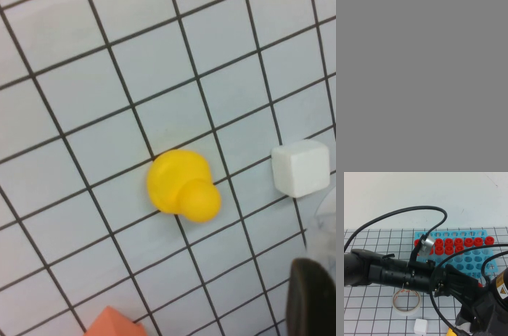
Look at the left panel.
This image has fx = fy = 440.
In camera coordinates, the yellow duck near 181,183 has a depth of 14.2 inches.
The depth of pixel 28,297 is 14.9 inches.
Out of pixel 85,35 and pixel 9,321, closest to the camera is pixel 85,35.
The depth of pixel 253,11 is 14.5 inches.
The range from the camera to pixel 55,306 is 15.3 inches.
